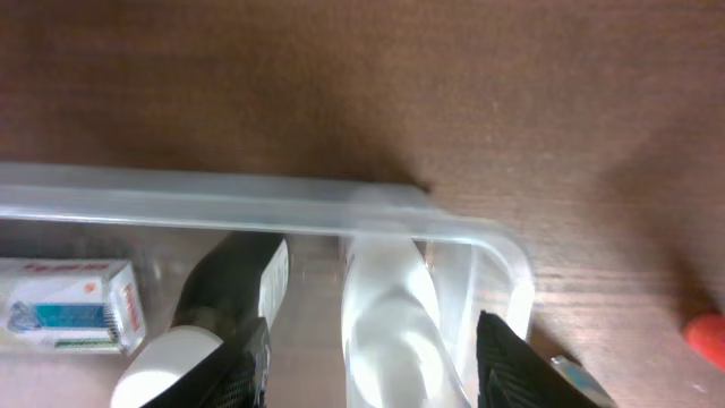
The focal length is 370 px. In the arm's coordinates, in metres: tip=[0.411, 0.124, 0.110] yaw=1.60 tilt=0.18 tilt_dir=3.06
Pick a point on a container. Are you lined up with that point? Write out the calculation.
Container: pixel (147, 217)
Going straight down, the gripper lands at: (356, 211)
Offset right in the image: about -0.064 m
Offset up in the image: about 0.025 m
Image right, in the arm's axes = (cos(yaw), sin(yaw)) = (cos(1.60), sin(1.60)) = (-0.029, 1.000)
Image up, in the arm's axes = (-sin(yaw), cos(yaw)) = (-1.000, -0.029)
Move = offset right * image right + offset up * image up = -0.064 * (-0.029, 1.000) + 0.025 * (-1.000, -0.029) = (-0.023, -0.065) m
Target = tip + move = (0.411, 0.124) + (-0.023, -0.065) = (0.388, 0.059) m
Distance to move = sqrt((-0.023)^2 + (-0.065)^2) = 0.069 m
Lined up (within 0.02 m)? 0.069 >= 0.02, so no
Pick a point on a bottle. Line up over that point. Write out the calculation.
Bottle: pixel (235, 287)
Going straight down, the gripper lands at: (356, 211)
Offset right in the image: about -0.048 m
Offset up in the image: about -0.012 m
Image right, in the arm's axes = (cos(yaw), sin(yaw)) = (cos(1.60), sin(1.60)) = (-0.029, 1.000)
Image up, in the arm's axes = (-sin(yaw), cos(yaw)) = (-1.000, -0.029)
Move = offset right * image right + offset up * image up = -0.048 * (-0.029, 1.000) + (-0.012) * (-1.000, -0.029) = (0.013, -0.048) m
Target = tip + move = (0.411, 0.124) + (0.013, -0.048) = (0.424, 0.076) m
Distance to move = sqrt(0.013^2 + (-0.048)^2) = 0.050 m
Lined up to begin with (within 0.02 m)? 0.050 >= 0.02, so no
